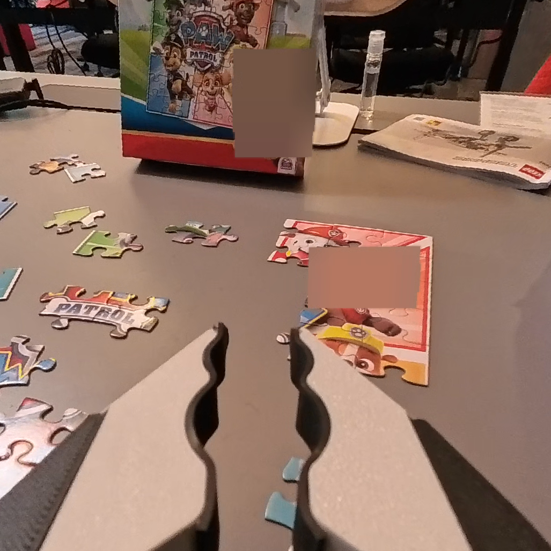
The estimated depth of the spot at 335,39 from the camera is 225.9 centimeters.
Going straight from the spot at 227,268 to the spot at 234,381 covers 11.4 centimeters.
Looking at the spot at 24,56 and the spot at 309,501, the one further back is the spot at 24,56.
In the comparison between the spot at 399,477 and the spot at 234,381, the closer to the camera is the spot at 399,477.
In this image, the depth of the spot at 227,268 is roughly 32.3 centimeters.
